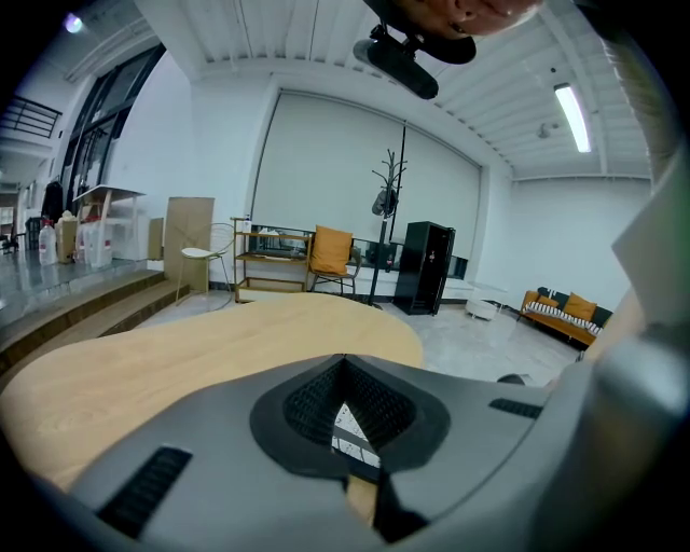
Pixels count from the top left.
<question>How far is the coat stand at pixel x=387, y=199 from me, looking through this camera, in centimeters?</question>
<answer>162.7 centimeters.</answer>
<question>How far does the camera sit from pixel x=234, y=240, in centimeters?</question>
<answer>129.2 centimeters.</answer>
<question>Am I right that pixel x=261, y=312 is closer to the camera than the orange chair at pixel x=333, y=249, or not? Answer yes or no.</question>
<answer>Yes.</answer>
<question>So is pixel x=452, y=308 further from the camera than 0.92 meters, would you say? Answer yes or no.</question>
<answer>Yes.</answer>
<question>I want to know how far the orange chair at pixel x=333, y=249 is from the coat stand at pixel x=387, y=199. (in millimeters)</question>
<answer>790 millimeters.</answer>
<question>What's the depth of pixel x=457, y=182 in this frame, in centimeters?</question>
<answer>225.8 centimeters.</answer>
